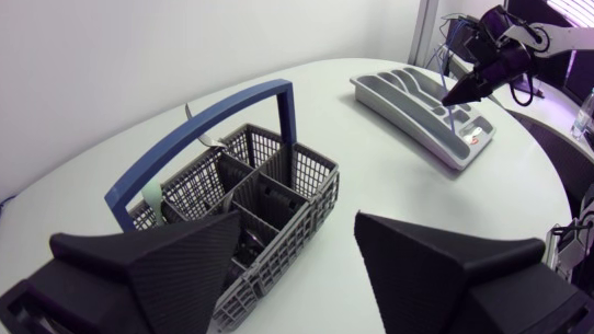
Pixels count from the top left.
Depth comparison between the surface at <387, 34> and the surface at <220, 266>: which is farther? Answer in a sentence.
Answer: Ranking the surface at <387, 34> and the surface at <220, 266> by depth, the farther comes out as the surface at <387, 34>.
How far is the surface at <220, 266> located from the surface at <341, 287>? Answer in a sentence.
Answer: The surface at <341, 287> lies at a distance from the surface at <220, 266> of about 0.259 m.
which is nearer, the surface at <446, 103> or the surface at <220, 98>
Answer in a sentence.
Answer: In the depth comparison of the surface at <446, 103> and the surface at <220, 98>, the closer one is the surface at <446, 103>.
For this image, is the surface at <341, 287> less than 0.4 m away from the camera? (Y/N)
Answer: Y
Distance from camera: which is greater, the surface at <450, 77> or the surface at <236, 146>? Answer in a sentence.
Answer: Comparing the surface at <450, 77> with the surface at <236, 146>, the object at greater depth is the surface at <450, 77>.
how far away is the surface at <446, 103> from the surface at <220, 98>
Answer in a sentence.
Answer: The surface at <220, 98> and the surface at <446, 103> sit about 0.544 m from each other.
